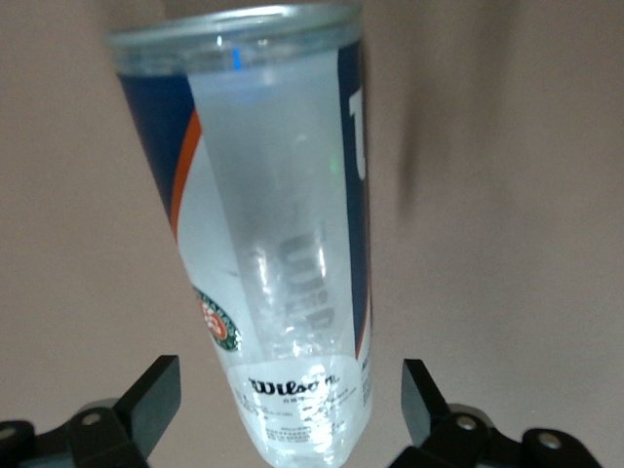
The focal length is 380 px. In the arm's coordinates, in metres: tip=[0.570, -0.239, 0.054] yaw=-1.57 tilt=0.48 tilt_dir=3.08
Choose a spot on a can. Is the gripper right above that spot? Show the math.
Can: pixel (244, 97)
Going straight down, the gripper lands at: (291, 381)
Error right in the picture ~ -0.003 m
Error up in the picture ~ 0.121 m
Picture right, in the arm's axes = (cos(yaw), sin(yaw)) = (cos(-1.57), sin(-1.57)) = (0.001, -1.000)
Picture up, in the arm's axes = (-sin(yaw), cos(yaw)) = (1.000, 0.001)
Move = error right * picture right + error up * picture up = -0.003 * (0.001, -1.000) + 0.121 * (1.000, 0.001) = (0.121, 0.003) m
Target = tip + move = (0.570, -0.239) + (0.121, 0.003) = (0.691, -0.236) m
Distance to move = sqrt(0.121**2 + 0.003**2) = 0.121 m
Lined up (within 0.02 m)? 0.121 >= 0.02, so no
